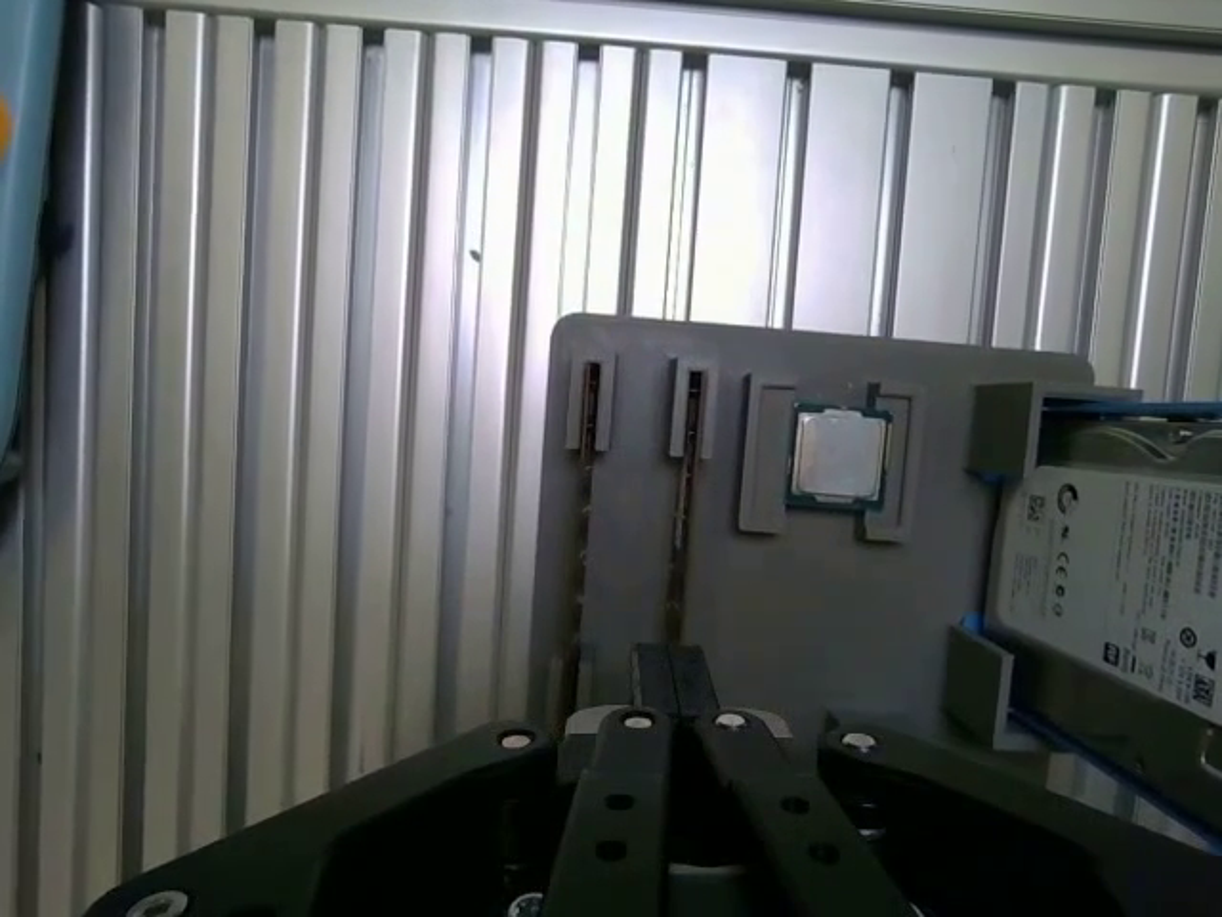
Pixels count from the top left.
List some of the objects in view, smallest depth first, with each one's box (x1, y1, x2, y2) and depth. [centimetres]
- gray plastic holder: [968, 380, 1142, 480]; 25.9 cm
- gray plastic holder: [941, 625, 1039, 751]; 26.6 cm
- CPU processor: [787, 401, 892, 510]; 27.0 cm
- gray plastic tray: [531, 317, 1092, 732]; 28.6 cm

